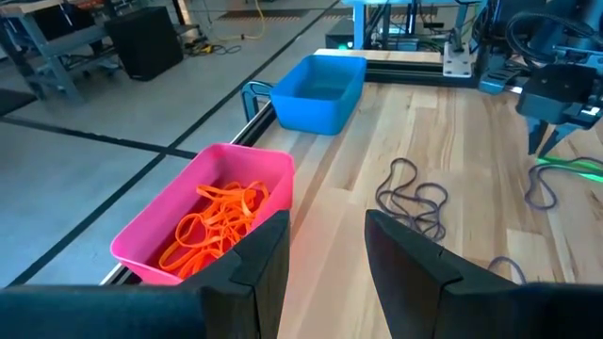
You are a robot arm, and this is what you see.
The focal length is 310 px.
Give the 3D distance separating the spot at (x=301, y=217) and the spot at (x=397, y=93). ~35.2 cm
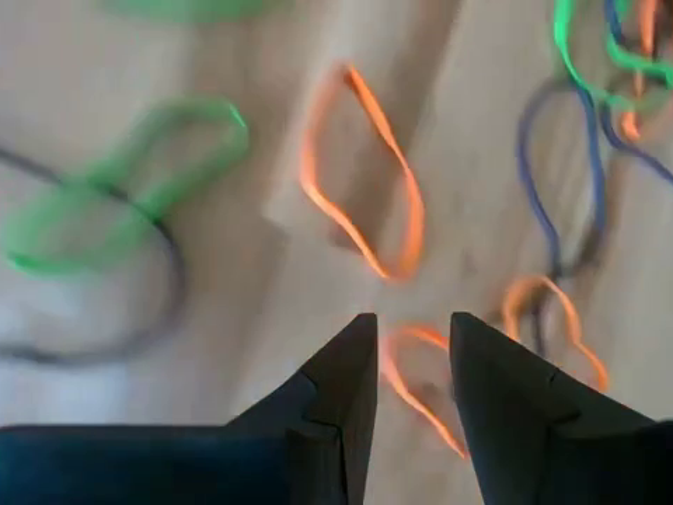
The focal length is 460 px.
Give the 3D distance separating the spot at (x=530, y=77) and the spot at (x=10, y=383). ~21.1 cm
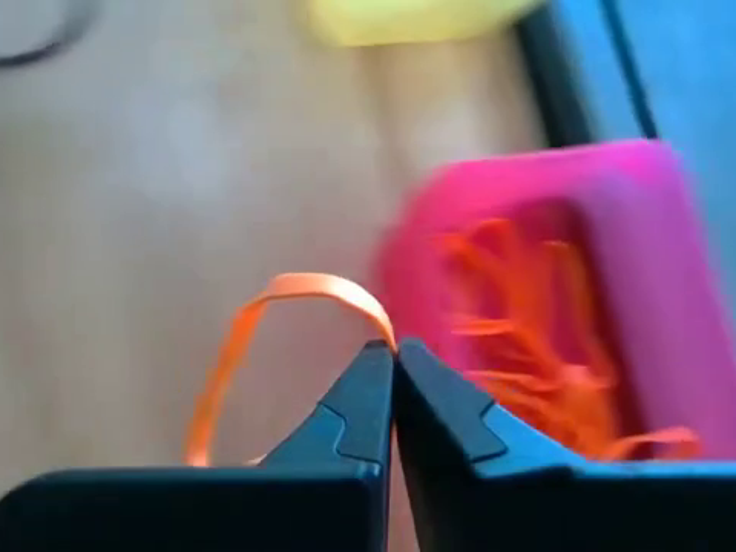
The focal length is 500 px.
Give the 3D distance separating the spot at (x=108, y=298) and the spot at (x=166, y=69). ~9.7 cm
